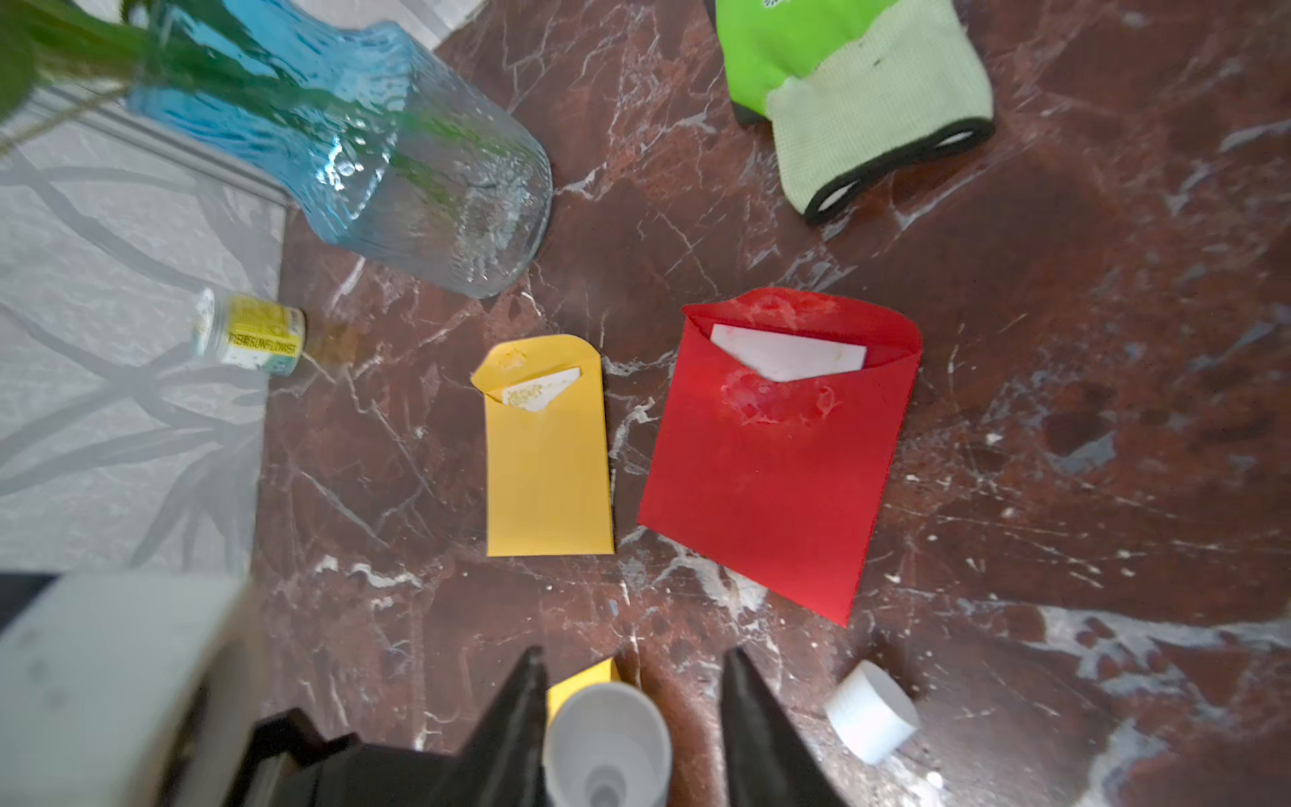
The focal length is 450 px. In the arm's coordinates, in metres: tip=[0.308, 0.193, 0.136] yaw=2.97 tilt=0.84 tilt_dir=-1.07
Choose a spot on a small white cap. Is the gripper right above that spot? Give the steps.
Small white cap: at (871, 713)
Where the gripper would land: (633, 665)
Gap right in the picture ≈ 0.027 m
Gap up in the picture ≈ -0.039 m
Picture right, in the arm's axes = (cos(yaw), sin(yaw)) = (cos(2.97), sin(2.97)) = (-0.985, 0.171)
Picture up, in the arm's axes = (-sin(yaw), cos(yaw)) = (-0.171, -0.985)
Move = gap right × picture right + gap up × picture up = 0.027 × (-0.985, 0.171) + (-0.039) × (-0.171, -0.985) = (-0.020, 0.043) m
Target = tip + move = (0.308, 0.193) + (-0.020, 0.043) = (0.288, 0.236) m
Distance to move = √((-0.020)² + 0.043²) = 0.047 m
Lined up (within 0.02 m)? 0.047 ≥ 0.02, so no
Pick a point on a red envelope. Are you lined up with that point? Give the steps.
Red envelope: at (773, 458)
Where the gripper would land: (633, 665)
Gap right in the picture ≈ -0.010 m (measured parallel to the ground, though from here the point appears right of the landing spot)
Gap up in the picture ≈ 0.047 m
Picture right, in the arm's axes = (cos(yaw), sin(yaw)) = (cos(2.97), sin(2.97)) = (-0.985, 0.171)
Picture up, in the arm's axes = (-sin(yaw), cos(yaw)) = (-0.171, -0.985)
Move = gap right × picture right + gap up × picture up = -0.010 × (-0.985, 0.171) + 0.047 × (-0.171, -0.985) = (0.002, -0.048) m
Target = tip + move = (0.308, 0.193) + (0.002, -0.048) = (0.310, 0.145) m
Distance to move = √(0.002² + (-0.048)²) = 0.048 m
Lined up (within 0.02 m)? 0.048 ≥ 0.02, so no
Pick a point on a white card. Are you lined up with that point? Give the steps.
White card: at (787, 357)
Where the gripper would land: (633, 665)
Gap right in the picture ≈ -0.001 m
Gap up in the picture ≈ 0.090 m
Picture right, in the arm's axes = (cos(yaw), sin(yaw)) = (cos(2.97), sin(2.97)) = (-0.985, 0.171)
Picture up, in the arm's axes = (-sin(yaw), cos(yaw)) = (-0.171, -0.985)
Move = gap right × picture right + gap up × picture up = -0.001 × (-0.985, 0.171) + 0.090 × (-0.171, -0.985) = (-0.014, -0.089) m
Target = tip + move = (0.308, 0.193) + (-0.014, -0.089) = (0.294, 0.104) m
Distance to move = √((-0.014)² + (-0.089)²) = 0.090 m
Lined up (within 0.02 m)? 0.090 ≥ 0.02, so no
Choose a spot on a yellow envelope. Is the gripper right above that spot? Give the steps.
Yellow envelope: at (549, 463)
Where the gripper would land: (633, 665)
Gap right in the picture ≈ -0.156 m
Gap up in the picture ≈ 0.047 m
Picture right, in the arm's axes = (cos(yaw), sin(yaw)) = (cos(2.97), sin(2.97)) = (-0.985, 0.171)
Picture up, in the arm's axes = (-sin(yaw), cos(yaw)) = (-0.171, -0.985)
Move = gap right × picture right + gap up × picture up = -0.156 × (-0.985, 0.171) + 0.047 × (-0.171, -0.985) = (0.146, -0.073) m
Target = tip + move = (0.308, 0.193) + (0.146, -0.073) = (0.454, 0.120) m
Distance to move = √(0.146² + (-0.073)²) = 0.163 m
Lined up (within 0.02 m)? 0.163 ≥ 0.02, so no
